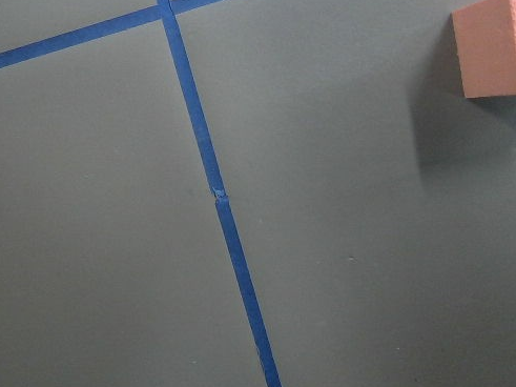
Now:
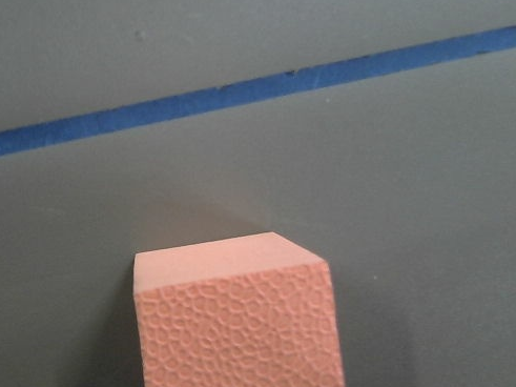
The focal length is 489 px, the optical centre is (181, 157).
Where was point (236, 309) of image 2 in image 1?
out of view
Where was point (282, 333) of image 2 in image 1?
out of view
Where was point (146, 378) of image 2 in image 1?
[515, 35]
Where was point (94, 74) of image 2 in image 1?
out of view
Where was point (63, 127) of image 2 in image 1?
out of view
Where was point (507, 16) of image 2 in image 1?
out of view
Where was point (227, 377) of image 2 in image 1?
out of view
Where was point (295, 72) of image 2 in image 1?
out of view
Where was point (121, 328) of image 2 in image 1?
[444, 57]
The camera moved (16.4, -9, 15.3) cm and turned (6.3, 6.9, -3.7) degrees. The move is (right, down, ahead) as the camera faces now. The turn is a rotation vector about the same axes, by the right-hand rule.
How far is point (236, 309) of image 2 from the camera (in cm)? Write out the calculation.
In image 1: out of view, so can't triangulate
Estimated depth ≈ 14.5 cm
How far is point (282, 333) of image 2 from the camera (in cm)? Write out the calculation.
In image 1: out of view, so can't triangulate
Estimated depth ≈ 14.6 cm
